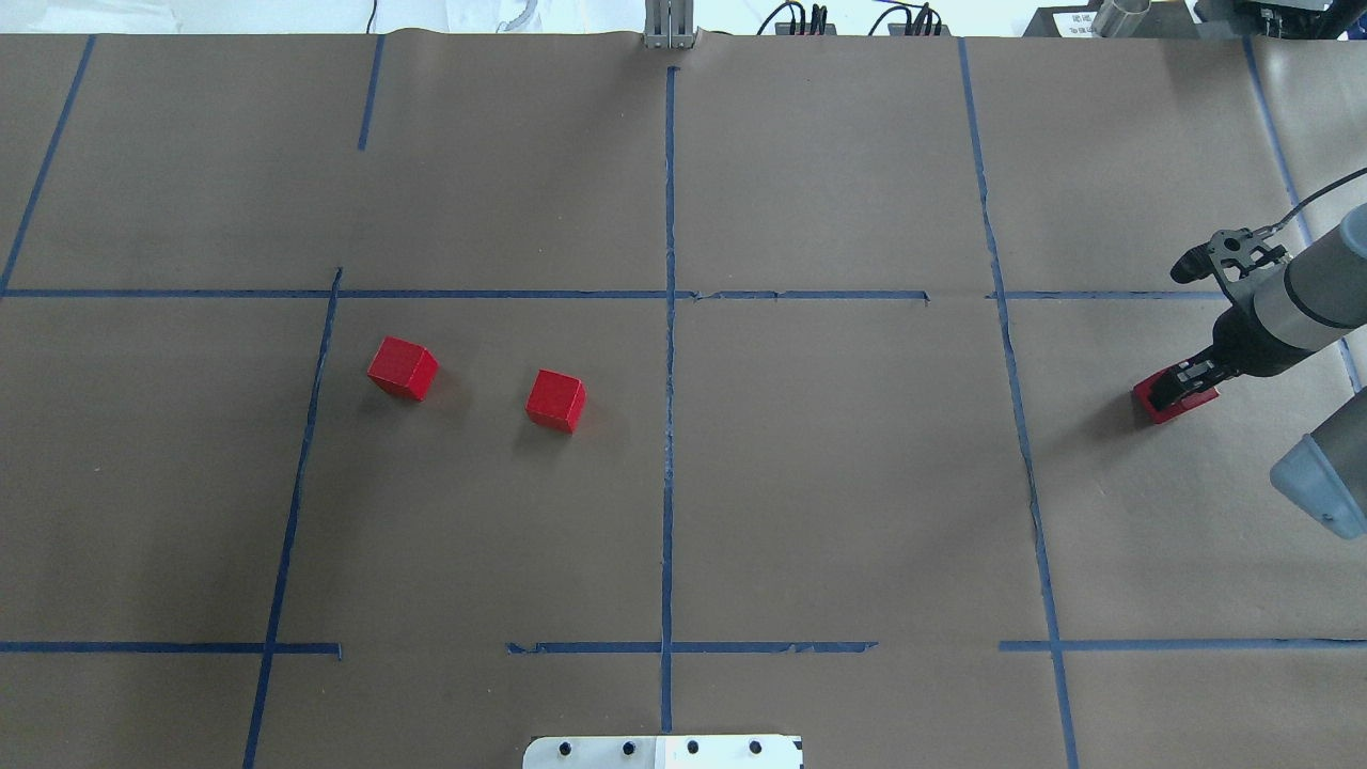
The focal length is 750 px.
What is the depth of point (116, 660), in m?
0.743
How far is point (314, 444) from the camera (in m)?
0.825
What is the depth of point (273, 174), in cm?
95.0
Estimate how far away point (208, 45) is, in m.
1.025
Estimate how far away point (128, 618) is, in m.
0.761
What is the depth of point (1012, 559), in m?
0.790
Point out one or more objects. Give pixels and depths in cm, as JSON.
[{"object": "aluminium frame post", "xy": [669, 24], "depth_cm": 99.3}]
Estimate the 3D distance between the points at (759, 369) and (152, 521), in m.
0.676
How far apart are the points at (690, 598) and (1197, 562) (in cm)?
53.8
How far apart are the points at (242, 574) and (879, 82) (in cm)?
97.3
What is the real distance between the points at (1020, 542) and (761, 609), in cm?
28.6
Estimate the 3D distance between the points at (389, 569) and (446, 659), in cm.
11.3
